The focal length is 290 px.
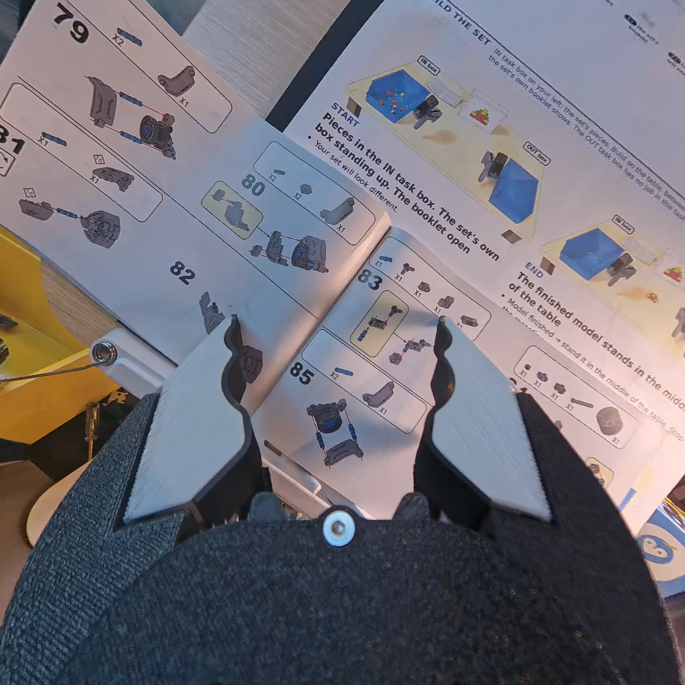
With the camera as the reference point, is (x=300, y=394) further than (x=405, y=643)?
Yes

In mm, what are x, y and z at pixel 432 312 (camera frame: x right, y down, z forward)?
(46, -15, 146)

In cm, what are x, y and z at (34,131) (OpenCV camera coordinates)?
(-14.0, -9.6, 13.1)

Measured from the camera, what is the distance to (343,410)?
14.4 centimetres

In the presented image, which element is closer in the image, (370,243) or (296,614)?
(296,614)

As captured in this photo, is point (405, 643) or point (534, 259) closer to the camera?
point (405, 643)

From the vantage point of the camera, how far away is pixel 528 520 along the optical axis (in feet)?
0.187

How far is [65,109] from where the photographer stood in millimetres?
130

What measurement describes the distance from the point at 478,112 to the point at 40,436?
372mm

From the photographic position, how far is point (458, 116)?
0.148 metres

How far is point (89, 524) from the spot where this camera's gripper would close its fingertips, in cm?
11.9

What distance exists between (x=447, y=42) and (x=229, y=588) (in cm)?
22.8

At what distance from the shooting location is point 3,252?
0.866ft

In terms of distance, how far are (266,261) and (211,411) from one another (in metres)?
0.083

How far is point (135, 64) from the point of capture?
0.128 m

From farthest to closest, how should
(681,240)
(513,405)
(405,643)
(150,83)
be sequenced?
(681,240) > (150,83) > (513,405) > (405,643)

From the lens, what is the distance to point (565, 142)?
0.152 meters

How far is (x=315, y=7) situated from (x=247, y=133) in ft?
0.251

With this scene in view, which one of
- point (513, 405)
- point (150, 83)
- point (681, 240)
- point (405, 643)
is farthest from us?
point (681, 240)

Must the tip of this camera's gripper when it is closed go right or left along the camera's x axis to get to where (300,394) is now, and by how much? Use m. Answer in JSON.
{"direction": "left", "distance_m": 0.021}

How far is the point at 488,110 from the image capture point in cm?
14.9

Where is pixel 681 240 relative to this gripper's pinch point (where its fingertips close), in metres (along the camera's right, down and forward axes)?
(0.185, -0.041, 0.004)

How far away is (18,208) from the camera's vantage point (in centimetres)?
13.5

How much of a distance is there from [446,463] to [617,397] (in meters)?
0.152

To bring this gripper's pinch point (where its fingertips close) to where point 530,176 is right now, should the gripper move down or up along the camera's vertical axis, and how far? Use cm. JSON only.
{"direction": "up", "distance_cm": 7.2}

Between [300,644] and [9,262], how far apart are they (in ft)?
1.300

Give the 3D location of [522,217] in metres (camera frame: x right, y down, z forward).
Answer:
(0.094, -0.065, 0.150)
